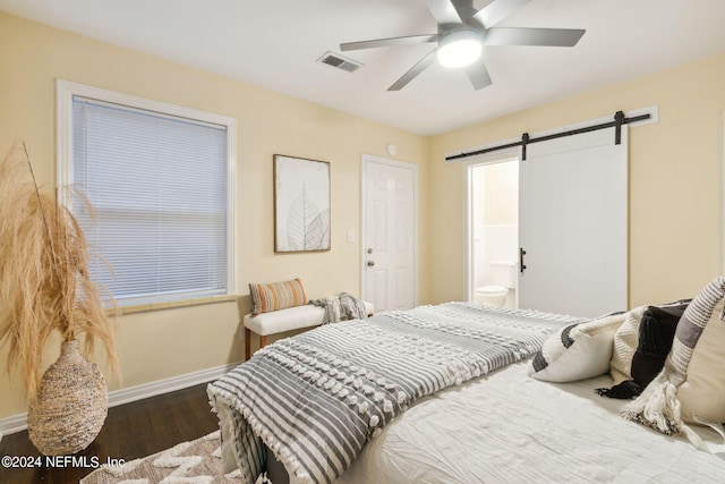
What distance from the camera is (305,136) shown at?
3.61 m

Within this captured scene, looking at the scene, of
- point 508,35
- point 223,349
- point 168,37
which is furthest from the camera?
point 223,349

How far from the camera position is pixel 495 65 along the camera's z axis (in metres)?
2.87

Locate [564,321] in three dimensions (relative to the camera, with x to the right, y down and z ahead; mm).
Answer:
(1166, 457, 2047)

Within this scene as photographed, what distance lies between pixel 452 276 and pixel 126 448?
3683 millimetres

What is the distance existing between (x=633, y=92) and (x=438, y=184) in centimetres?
220

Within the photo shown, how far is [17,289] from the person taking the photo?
174cm

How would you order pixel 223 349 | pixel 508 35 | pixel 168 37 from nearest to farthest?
pixel 508 35
pixel 168 37
pixel 223 349

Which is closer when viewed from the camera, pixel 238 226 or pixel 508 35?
pixel 508 35

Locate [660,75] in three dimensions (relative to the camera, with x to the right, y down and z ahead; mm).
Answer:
(2478, -1383, 2947)

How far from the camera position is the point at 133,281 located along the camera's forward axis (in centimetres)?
267

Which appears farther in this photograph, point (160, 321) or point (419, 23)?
point (160, 321)

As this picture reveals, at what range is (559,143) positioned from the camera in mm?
3551

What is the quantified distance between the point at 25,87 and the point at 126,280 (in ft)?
4.50

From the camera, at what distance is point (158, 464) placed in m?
1.86

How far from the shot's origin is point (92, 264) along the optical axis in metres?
2.49

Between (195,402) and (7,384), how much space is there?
3.61 feet

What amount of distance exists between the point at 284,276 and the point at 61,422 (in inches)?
75.3

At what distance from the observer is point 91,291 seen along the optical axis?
2004 mm

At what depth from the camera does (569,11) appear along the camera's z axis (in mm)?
2172

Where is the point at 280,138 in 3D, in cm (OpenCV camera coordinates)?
(-79, -99, 342)

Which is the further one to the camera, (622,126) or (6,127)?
(622,126)

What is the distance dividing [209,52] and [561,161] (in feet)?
10.9
